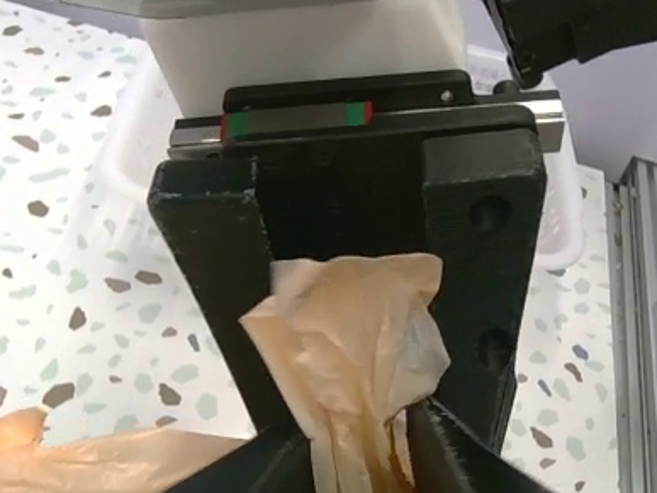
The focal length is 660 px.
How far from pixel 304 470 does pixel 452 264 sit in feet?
0.15

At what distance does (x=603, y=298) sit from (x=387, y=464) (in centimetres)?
51.4

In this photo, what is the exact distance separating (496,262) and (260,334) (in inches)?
1.85

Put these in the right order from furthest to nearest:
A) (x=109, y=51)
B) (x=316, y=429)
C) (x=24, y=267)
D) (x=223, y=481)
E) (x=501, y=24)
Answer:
(x=109, y=51)
(x=24, y=267)
(x=501, y=24)
(x=316, y=429)
(x=223, y=481)

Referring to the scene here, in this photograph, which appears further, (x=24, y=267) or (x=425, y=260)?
(x=24, y=267)

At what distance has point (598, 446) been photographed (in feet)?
1.58

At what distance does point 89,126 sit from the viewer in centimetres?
64.0

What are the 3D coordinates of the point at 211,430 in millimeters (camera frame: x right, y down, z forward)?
(-79, 126, 457)

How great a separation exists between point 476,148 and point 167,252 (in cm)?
46.2

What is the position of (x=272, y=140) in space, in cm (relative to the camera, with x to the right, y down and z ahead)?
(-1.0, -1.9, 12.4)

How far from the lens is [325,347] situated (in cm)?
12.8

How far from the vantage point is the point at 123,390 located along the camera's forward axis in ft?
1.54

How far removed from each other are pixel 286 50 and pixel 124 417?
1.262ft

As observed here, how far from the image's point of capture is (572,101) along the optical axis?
0.69 m

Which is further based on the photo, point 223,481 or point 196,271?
point 196,271

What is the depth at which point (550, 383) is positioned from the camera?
1.688 ft

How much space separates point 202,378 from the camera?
48.3 centimetres

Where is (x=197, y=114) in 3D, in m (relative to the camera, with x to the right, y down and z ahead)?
(-0.027, -0.027, 0.144)

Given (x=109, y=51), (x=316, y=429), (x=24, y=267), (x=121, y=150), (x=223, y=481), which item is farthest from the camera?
(x=109, y=51)

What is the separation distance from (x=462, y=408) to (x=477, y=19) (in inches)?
22.91

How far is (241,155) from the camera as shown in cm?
12.7

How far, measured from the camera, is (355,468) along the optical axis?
127mm

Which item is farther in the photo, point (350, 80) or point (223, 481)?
point (350, 80)
